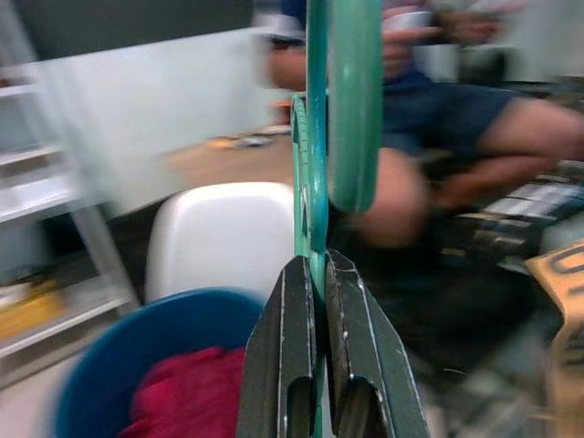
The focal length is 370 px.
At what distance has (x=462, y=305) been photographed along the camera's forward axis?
838mm

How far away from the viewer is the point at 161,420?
1.631 feet

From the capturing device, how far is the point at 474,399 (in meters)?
0.804

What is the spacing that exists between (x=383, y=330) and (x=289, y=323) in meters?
0.019

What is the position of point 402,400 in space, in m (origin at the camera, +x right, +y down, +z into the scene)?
(0.017, 0.032, 0.063)

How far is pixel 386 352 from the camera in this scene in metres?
0.069

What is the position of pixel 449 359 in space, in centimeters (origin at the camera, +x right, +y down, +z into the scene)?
(33.2, 32.7, 83.2)

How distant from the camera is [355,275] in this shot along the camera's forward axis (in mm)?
86

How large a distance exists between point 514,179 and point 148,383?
0.868m

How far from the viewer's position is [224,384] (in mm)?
533

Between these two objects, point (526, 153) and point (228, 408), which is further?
point (526, 153)

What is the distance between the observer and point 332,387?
70 mm

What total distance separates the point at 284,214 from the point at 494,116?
1.884 ft

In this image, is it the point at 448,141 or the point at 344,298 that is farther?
the point at 448,141

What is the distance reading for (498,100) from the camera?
871 mm

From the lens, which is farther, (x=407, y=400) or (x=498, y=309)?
(x=498, y=309)
